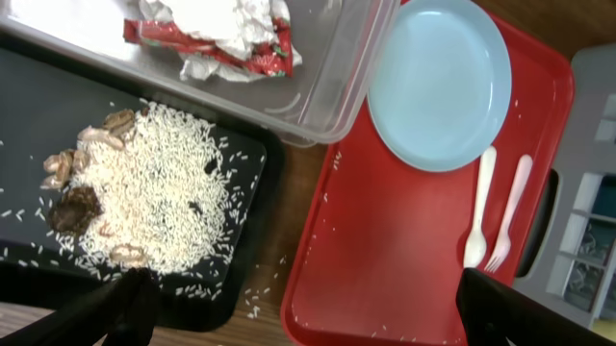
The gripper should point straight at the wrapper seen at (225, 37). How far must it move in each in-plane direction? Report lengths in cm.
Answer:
6.7cm left, then 6.0cm up.
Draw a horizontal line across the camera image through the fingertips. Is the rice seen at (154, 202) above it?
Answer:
Yes.
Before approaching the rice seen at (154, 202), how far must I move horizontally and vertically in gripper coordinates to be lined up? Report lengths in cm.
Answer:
13.8cm left, then 7.3cm down.
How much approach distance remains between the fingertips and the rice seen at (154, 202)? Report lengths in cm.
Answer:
16.7cm.
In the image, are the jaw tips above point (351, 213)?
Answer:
No.
